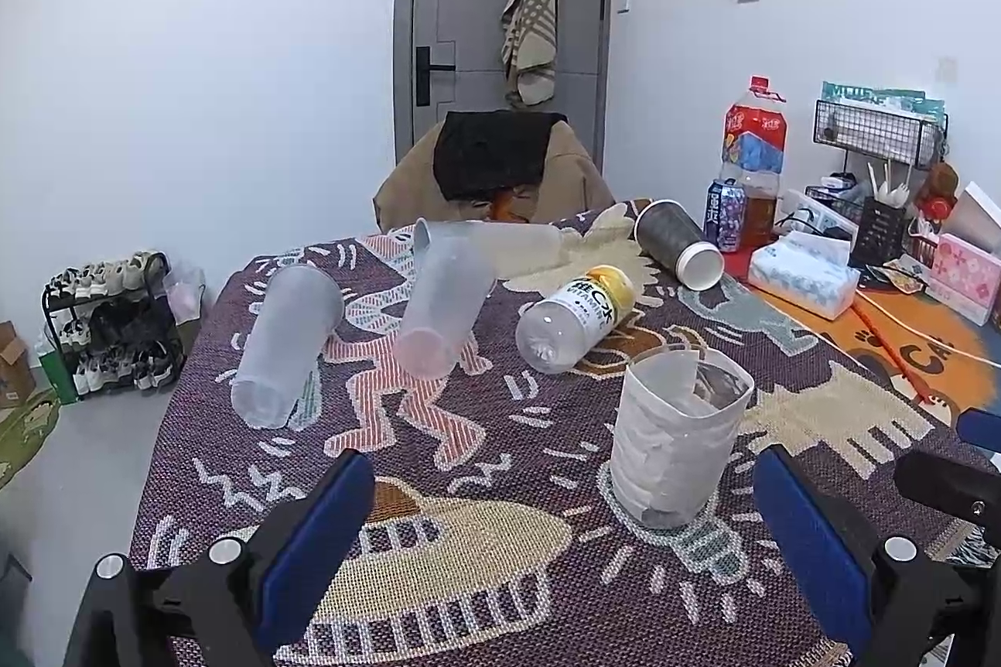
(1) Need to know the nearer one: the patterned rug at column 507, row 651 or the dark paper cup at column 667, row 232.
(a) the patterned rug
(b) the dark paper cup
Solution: (a)
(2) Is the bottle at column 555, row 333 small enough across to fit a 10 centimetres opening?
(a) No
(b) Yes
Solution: (b)
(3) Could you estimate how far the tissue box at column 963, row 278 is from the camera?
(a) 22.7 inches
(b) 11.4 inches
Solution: (a)
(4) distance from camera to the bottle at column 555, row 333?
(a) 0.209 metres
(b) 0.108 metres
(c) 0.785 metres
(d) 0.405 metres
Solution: (d)
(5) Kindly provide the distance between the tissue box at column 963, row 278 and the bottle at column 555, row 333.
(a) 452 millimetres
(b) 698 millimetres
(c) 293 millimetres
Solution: (b)
